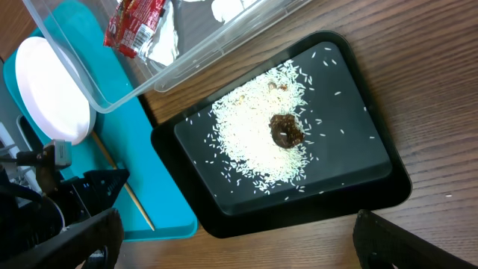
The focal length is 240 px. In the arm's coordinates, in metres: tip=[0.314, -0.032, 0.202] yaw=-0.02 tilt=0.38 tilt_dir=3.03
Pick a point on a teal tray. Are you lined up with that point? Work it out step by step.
Teal tray: at (123, 129)
Where the gripper would land: (305, 98)
Offset right in the image ≈ -0.291 m
Offset up in the image ≈ -0.082 m
Image right, in the arm's axes = (cos(yaw), sin(yaw)) = (cos(-0.02), sin(-0.02)) = (1.000, -0.020)
Image up, in the arm's axes = (-sin(yaw), cos(yaw)) = (0.020, 1.000)
Move = offset right × image right + offset up × image up = -0.291 × (1.000, -0.020) + (-0.082) × (0.020, 1.000) = (-0.293, -0.076) m
New position = tip + move = (0.314, -0.032) + (-0.293, -0.076) = (0.021, -0.108) m
Distance to move = √((-0.293)² + (-0.076)²) = 0.303 m
Lined up (within 0.02 m)? 0.303 ≥ 0.02, so no
